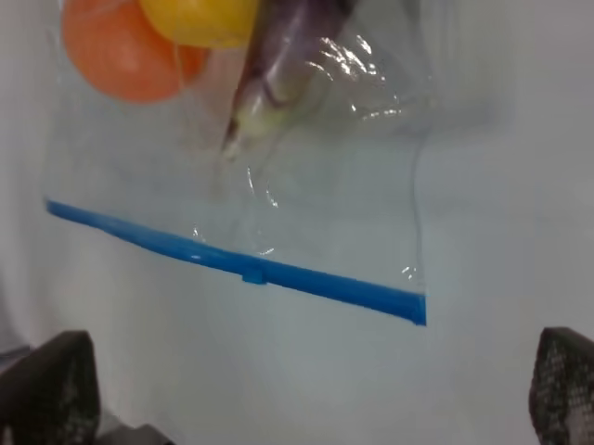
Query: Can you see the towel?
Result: No
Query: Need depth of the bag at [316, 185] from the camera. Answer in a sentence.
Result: The estimated depth of the bag at [316, 185] from the camera is 30.0 cm.
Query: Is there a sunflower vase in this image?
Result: No
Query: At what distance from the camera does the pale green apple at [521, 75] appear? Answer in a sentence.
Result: The camera can't see the pale green apple from here.
